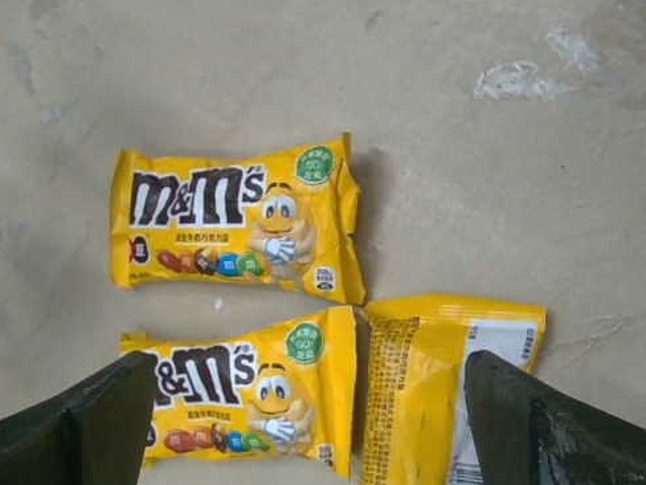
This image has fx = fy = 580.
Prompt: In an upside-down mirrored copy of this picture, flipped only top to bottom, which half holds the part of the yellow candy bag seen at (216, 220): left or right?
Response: left

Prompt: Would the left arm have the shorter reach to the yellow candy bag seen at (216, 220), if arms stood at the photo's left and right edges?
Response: yes

